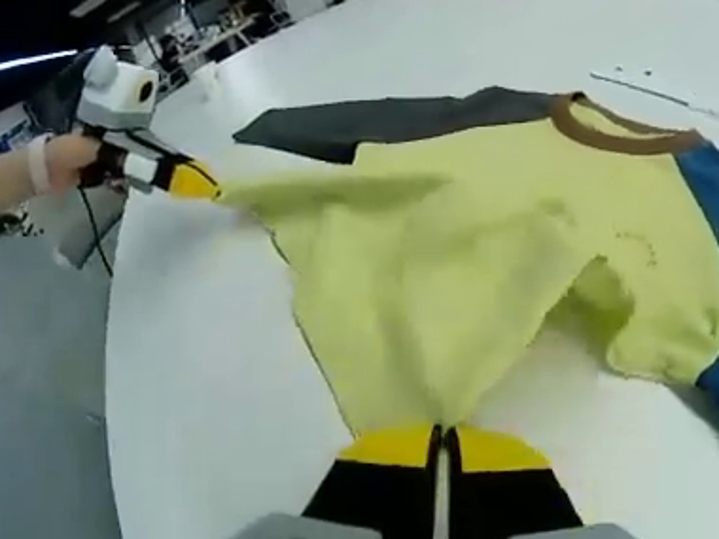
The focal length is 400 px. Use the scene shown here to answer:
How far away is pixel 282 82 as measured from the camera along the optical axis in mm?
708

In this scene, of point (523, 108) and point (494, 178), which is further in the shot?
point (523, 108)

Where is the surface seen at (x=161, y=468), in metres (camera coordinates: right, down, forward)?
(-0.131, 0.125, 0.209)

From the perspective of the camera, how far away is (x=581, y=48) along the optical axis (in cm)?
39.2

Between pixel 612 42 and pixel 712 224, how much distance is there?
36.9 centimetres

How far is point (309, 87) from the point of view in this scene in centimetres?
60.7

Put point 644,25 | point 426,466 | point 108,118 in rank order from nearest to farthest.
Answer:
point 426,466 → point 108,118 → point 644,25

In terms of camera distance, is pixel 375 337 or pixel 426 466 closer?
pixel 426 466

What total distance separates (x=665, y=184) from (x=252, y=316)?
29.2cm

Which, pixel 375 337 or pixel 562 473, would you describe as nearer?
pixel 562 473

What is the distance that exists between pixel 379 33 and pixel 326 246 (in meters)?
0.70

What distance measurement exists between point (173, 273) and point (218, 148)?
0.916 ft

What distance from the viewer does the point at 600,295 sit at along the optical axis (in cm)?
16.8

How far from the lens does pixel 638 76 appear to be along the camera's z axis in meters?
0.30

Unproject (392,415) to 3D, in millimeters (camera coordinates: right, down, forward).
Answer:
(12, 60, 157)

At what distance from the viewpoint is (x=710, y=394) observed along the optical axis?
0.384 feet

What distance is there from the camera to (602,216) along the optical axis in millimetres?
204

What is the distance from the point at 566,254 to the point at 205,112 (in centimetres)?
85.3

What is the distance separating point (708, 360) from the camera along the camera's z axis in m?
0.12

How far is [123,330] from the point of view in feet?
1.08

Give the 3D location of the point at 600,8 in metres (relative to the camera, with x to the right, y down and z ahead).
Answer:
(0.409, -0.468, 0.501)

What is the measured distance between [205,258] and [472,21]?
2.034ft

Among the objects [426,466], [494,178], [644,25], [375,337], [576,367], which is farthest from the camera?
[644,25]
